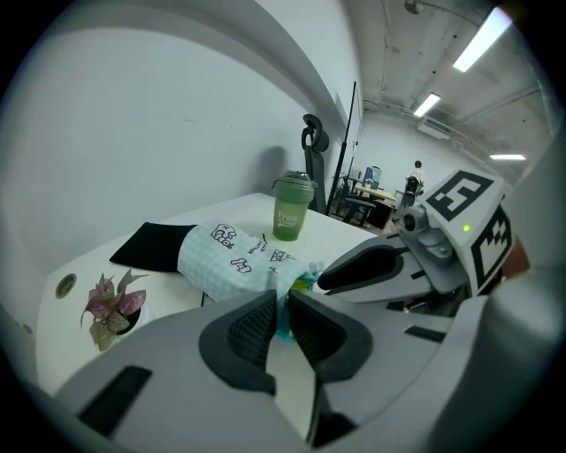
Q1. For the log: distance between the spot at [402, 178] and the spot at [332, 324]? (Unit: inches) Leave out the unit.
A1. 201.9

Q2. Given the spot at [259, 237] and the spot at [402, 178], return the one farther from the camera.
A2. spot at [402, 178]

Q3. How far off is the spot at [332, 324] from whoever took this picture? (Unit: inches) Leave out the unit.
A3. 2.4

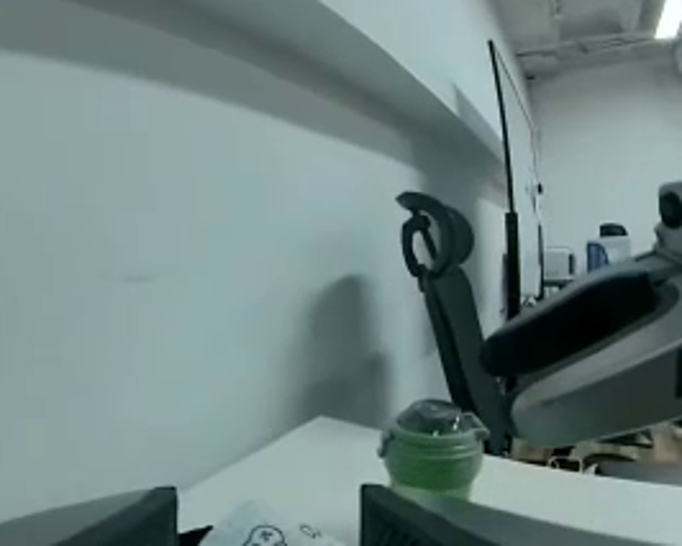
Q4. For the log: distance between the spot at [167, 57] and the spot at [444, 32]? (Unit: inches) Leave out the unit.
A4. 45.2

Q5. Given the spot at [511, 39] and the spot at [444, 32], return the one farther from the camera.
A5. spot at [511, 39]

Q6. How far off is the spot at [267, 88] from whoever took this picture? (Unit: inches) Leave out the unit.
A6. 27.8

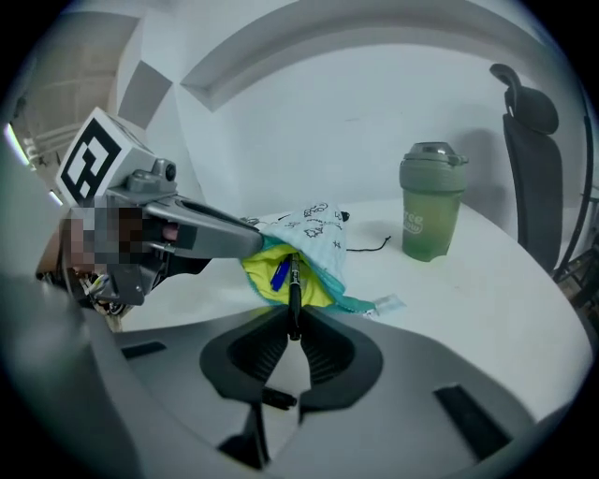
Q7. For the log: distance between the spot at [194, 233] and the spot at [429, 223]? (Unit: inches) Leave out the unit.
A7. 9.4

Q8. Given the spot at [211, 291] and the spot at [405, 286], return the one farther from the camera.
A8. spot at [211, 291]

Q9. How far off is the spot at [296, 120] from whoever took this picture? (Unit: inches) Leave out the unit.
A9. 17.3

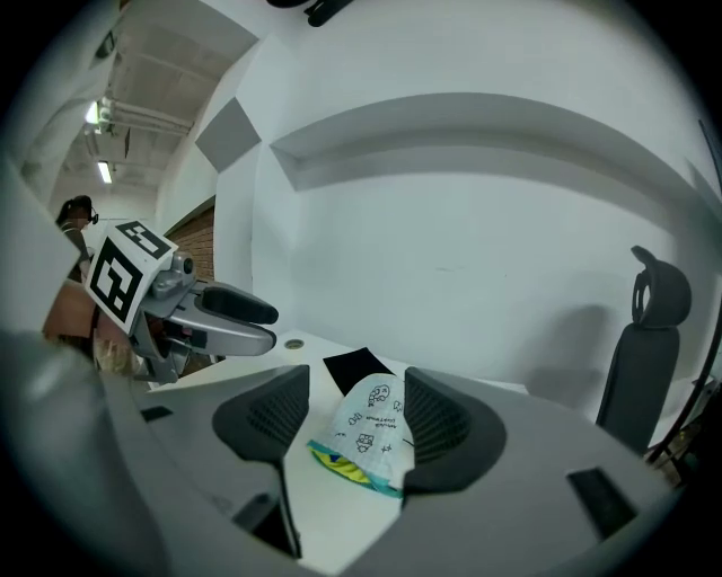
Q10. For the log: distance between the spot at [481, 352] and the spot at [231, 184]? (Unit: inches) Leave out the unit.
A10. 44.0

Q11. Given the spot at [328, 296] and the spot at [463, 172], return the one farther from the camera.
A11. spot at [328, 296]

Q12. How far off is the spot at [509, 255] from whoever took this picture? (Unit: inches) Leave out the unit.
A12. 14.8

